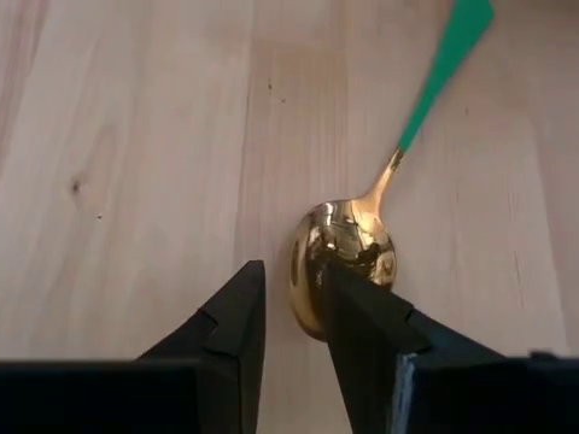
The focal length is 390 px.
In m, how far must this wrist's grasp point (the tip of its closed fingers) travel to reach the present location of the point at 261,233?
0.052

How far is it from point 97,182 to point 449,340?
0.452 ft

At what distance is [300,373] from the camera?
14.6 cm

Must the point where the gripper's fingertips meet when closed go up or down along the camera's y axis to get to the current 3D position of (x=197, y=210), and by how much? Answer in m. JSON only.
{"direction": "up", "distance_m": 0.021}

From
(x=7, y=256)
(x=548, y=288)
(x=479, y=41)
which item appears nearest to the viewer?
(x=7, y=256)

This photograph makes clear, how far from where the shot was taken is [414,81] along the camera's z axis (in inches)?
7.80

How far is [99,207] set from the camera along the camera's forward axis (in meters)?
0.148

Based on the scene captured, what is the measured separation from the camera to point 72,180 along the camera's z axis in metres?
0.149

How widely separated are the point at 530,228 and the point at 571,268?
0.024 m

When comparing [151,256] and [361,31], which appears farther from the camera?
[361,31]

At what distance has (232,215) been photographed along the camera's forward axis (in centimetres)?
15.8

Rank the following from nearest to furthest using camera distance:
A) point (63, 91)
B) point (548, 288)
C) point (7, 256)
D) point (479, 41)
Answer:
point (7, 256) → point (63, 91) → point (548, 288) → point (479, 41)

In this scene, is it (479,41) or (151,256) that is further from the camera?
(479,41)

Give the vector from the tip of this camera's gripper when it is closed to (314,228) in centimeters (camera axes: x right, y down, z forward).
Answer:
(0.8, -1.4, 3.9)

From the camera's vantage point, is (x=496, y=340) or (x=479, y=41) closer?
(x=496, y=340)

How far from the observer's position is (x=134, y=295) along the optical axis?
141mm

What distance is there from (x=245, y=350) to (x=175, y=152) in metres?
0.117

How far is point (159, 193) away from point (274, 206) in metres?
0.047

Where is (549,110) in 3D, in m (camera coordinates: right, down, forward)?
(0.133, -0.055, 0.211)

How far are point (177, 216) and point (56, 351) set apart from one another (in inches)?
2.55

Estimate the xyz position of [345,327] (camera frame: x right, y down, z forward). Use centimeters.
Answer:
(1.2, 2.4, 8.7)

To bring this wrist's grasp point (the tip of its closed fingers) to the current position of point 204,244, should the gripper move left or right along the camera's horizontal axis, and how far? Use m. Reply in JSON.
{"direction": "left", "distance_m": 0.035}

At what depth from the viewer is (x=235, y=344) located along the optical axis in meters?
0.061

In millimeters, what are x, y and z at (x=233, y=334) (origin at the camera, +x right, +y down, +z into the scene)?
(-9, 19, 64)

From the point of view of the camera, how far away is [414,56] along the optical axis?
0.667 feet

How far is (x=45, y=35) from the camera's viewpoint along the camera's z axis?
0.540 ft

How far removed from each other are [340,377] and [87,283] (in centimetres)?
9.9
